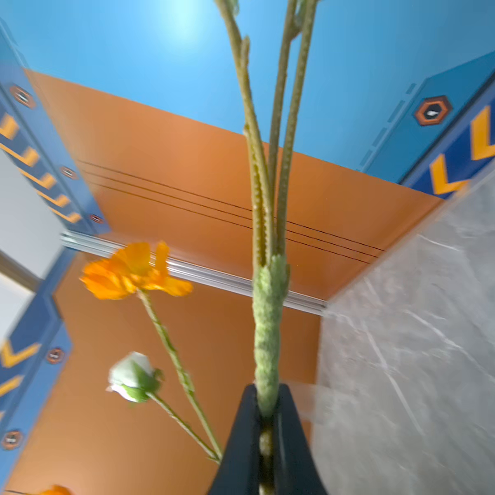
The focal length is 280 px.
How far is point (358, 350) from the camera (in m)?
0.642
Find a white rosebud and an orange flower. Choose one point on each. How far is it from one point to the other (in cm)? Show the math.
White rosebud: at (135, 377), depth: about 34.9 cm
Orange flower: at (113, 279), depth: about 18.0 cm
Offset across the image: about 15.3 cm
Depth offset = 34.9 - 18.0 = 16.9 cm
Straight-line distance = sqrt(offset across the image^2 + depth offset^2) = sqrt(15.3^2 + 16.9^2) = 22.8 cm
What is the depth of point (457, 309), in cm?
39.2
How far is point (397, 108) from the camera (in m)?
0.396
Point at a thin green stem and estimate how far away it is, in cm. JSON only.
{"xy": [281, 225], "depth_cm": 8.0}
